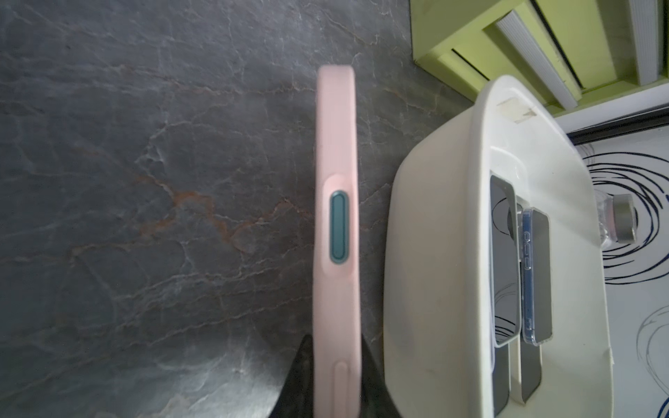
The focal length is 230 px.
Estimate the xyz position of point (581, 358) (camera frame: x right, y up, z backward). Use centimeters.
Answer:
(31.9, -17.6, -29.8)

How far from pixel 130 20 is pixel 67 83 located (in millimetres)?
37

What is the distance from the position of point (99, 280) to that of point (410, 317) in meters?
0.14

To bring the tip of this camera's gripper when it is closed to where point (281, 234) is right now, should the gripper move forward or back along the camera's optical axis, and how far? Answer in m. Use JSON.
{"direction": "forward", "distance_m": 0.037}

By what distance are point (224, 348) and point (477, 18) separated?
26.4 centimetres

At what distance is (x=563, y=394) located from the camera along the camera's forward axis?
27.6cm

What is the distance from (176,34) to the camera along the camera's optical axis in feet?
0.36

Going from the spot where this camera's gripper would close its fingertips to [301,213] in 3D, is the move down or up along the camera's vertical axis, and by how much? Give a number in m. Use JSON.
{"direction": "up", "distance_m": 0.050}

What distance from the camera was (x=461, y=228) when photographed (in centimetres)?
11.1

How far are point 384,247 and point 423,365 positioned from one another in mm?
76

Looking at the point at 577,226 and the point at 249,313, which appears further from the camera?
the point at 577,226

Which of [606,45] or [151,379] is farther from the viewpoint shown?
[606,45]

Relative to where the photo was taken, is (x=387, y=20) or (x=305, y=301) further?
(x=387, y=20)

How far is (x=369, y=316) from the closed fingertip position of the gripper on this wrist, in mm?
77

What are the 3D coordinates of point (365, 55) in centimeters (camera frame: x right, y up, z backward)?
(2.7, 11.6, -18.5)

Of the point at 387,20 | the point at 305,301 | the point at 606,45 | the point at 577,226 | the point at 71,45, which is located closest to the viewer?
the point at 71,45

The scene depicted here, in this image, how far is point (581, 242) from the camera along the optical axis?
31.6 cm

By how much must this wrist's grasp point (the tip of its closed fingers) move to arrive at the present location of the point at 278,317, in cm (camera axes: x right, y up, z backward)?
(-2.9, -0.4, -3.2)

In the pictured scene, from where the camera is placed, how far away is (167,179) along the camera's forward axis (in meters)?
0.10

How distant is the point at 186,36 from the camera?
0.11 meters

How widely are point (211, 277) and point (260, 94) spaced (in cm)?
9.5

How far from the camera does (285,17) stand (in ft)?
0.48

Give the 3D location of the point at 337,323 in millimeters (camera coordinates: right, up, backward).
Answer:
(1, -28, -62)

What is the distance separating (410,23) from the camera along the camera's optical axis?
0.738 feet

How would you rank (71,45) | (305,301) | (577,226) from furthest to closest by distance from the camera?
(577,226) > (305,301) > (71,45)

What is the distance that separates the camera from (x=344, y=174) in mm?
68

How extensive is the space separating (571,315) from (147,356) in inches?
18.23
